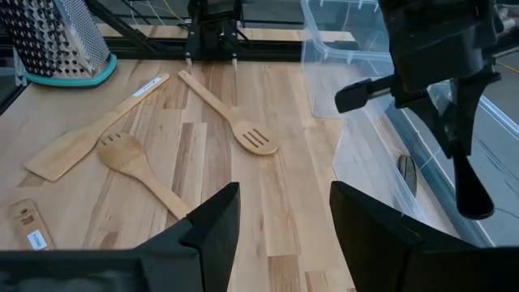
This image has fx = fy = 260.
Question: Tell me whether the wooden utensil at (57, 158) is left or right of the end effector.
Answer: left

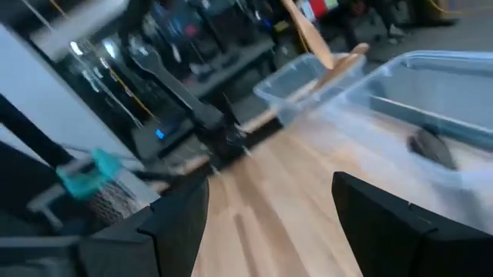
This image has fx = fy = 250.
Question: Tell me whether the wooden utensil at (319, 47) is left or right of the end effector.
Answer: right

